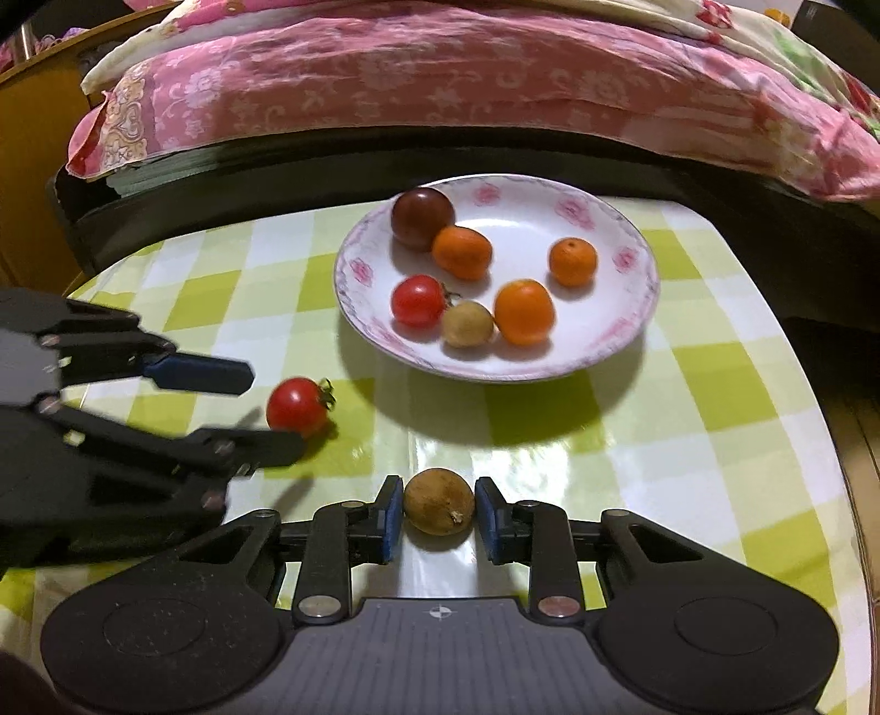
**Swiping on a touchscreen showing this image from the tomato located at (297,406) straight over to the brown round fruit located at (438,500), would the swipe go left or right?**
right

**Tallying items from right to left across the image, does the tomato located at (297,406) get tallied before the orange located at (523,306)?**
no

